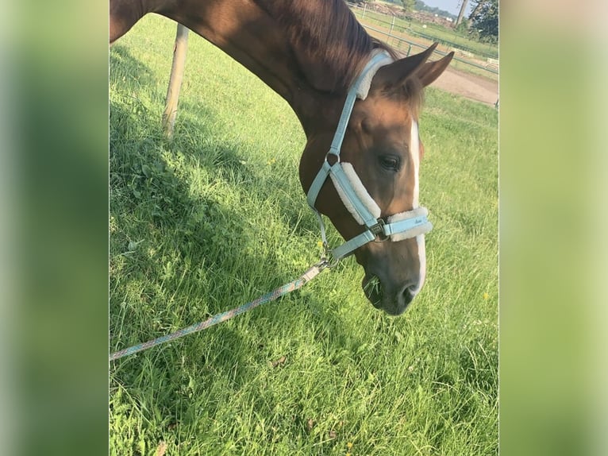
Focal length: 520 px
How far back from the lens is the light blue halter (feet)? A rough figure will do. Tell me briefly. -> That's 4 feet.
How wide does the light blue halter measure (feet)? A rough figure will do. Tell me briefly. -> That'd be about 1 foot.
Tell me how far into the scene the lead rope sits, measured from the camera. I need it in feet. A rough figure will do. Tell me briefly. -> It's about 4 feet away.
